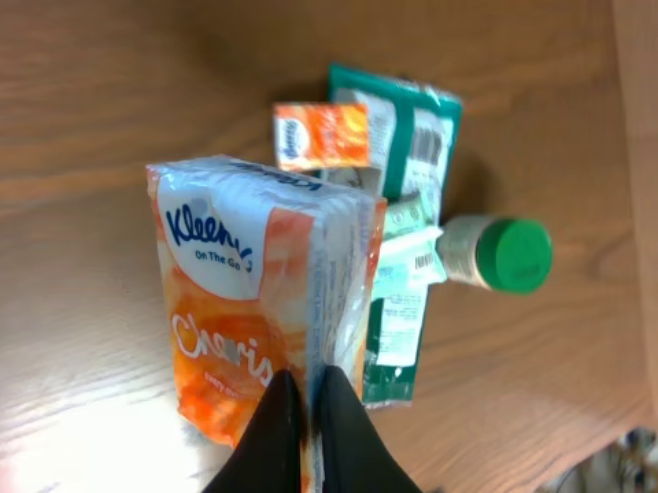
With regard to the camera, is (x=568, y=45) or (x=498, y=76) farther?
(x=568, y=45)

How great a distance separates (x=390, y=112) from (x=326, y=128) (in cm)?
8.0

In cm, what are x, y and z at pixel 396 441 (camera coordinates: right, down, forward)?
(6.8, 19.8, 45.4)

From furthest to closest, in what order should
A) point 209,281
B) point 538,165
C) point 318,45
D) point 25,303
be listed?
1. point 538,165
2. point 318,45
3. point 25,303
4. point 209,281

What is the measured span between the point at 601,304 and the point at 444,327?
23.8 cm

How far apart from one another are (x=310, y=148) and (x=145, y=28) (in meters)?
0.154

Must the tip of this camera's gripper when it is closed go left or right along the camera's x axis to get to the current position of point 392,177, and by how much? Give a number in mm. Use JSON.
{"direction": "right", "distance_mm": 63}

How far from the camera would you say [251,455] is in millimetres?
60

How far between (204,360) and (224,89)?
29.7 cm

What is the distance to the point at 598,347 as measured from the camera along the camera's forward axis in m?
0.571

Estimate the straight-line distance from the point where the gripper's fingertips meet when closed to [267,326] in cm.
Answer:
2.0

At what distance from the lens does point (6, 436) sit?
30.7 cm

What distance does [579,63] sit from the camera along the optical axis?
0.518 meters

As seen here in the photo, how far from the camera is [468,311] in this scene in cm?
47.7

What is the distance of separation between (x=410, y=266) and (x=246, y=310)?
0.319 metres

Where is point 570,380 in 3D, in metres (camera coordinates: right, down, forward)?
(0.292, 0.162, 0.554)

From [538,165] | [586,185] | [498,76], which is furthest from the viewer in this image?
[586,185]

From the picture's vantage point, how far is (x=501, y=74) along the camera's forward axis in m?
0.471

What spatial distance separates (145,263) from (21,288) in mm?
87

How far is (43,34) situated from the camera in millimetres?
298

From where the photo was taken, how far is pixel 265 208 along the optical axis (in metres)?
0.083

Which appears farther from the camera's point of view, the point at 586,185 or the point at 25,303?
the point at 586,185

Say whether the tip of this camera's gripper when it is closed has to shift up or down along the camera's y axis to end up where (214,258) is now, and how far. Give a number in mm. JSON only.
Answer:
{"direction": "up", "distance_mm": 32}

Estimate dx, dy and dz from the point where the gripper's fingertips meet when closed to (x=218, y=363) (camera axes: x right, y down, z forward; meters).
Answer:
(-0.020, -0.007, 0.009)

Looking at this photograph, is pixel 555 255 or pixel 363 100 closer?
pixel 363 100

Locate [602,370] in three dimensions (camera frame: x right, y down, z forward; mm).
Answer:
(343, 156, 577)

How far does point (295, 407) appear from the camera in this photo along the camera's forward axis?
0.266 feet
